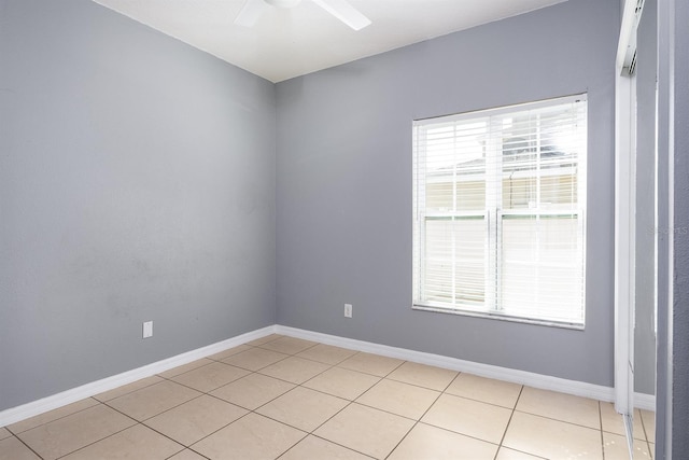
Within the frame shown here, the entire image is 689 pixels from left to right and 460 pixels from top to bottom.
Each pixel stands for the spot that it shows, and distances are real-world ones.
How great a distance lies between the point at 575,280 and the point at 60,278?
3402 mm

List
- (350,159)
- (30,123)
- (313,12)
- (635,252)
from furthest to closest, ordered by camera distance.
(350,159) > (313,12) > (30,123) > (635,252)

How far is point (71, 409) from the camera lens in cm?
229

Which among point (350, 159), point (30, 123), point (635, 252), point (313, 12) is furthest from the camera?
point (350, 159)

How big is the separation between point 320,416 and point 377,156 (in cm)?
213

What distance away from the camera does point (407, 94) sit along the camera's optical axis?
10.2 feet

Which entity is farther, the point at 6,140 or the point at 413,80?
the point at 413,80

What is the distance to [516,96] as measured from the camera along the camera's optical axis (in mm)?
2658

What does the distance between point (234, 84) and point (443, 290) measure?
2702mm

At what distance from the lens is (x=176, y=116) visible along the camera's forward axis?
9.89 ft

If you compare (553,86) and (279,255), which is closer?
(553,86)

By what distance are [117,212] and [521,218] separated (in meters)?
2.94

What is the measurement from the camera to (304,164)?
374cm

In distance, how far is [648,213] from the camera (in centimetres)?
142

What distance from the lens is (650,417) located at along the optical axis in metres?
1.20

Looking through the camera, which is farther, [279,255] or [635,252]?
[279,255]

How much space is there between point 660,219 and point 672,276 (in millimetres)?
171

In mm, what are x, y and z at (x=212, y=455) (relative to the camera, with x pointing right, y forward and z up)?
(-658, 1825, -1123)

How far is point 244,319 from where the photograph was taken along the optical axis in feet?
11.9

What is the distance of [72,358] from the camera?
7.86ft

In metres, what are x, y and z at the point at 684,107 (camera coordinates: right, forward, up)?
(0.78, 0.84, 0.28)

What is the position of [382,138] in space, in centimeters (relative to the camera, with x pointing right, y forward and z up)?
(34, 325, 81)

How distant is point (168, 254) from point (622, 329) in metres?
3.23
